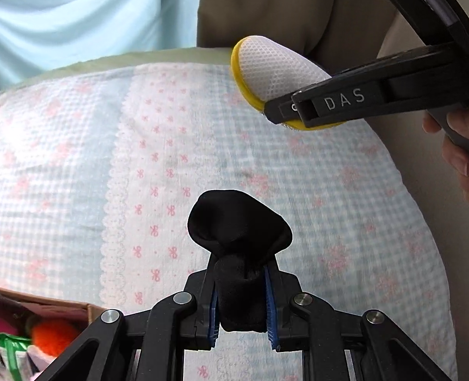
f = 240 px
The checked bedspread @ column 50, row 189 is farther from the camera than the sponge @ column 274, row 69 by 160 mm.
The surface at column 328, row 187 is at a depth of 371 mm.
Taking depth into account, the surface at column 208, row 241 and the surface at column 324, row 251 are 257 mm apart.
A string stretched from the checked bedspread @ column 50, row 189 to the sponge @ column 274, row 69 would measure 385 mm.
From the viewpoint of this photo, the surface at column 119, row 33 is 677 mm away.
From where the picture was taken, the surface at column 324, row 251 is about 311 mm away.
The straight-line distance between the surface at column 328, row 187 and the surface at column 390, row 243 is 143 mm.
